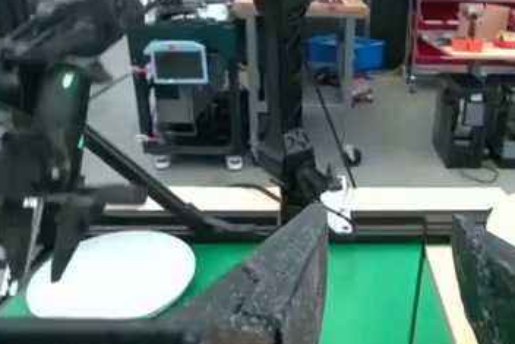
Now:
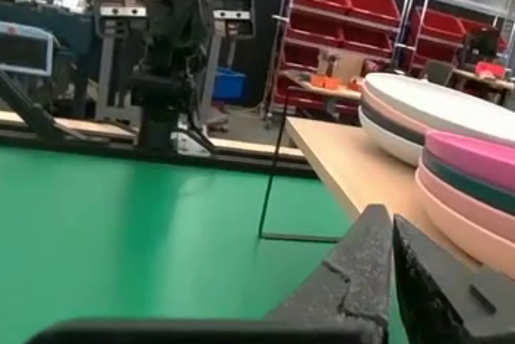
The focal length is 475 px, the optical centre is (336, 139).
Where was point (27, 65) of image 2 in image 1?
[188, 76]
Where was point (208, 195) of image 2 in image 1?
[350, 289]
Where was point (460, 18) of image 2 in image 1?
out of view
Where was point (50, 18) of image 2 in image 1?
[200, 30]
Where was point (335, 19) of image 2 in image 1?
out of view
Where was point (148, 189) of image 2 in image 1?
hidden
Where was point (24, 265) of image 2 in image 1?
out of view
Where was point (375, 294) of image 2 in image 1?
on the gripper
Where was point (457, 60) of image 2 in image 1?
out of view
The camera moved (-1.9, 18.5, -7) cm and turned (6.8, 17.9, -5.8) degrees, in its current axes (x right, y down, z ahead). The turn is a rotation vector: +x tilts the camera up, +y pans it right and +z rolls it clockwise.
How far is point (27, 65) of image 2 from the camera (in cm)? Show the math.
Same point in image 1: (188, 76)
Lens distortion: small
With the camera's turn undone = (188, 76) rotated by (-6.8, -17.9, 5.8) degrees = (10, 102)
Shift in y = 102 - 65 = 37 px
Pixels from centre = 102 - 139 = -37 px
Depth = (focal length × move down - pixels from centre × move ahead) / shift = (475 × 18.5 - (-37) × (-7)) / 37 = (8787.5 - 259) / 37 = 8528.5 / 37 = 230.5 cm
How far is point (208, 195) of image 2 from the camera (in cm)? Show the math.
Same point in image 1: (350, 289)
Lens distortion: small
With the camera's turn undone = (350, 289) rotated by (-6.8, -17.9, 5.8) degrees = (175, 356)
Shift in y = 356 - 195 = 161 px
Pixels from centre = 356 - 139 = 217 px
Depth = (focal length × move down - pixels from centre × move ahead) / shift = (475 × 18.5 - 217 × (-7)) / 161 = (8787.5 - (-1519)) / 161 = 10306.5 / 161 = 64.0 cm
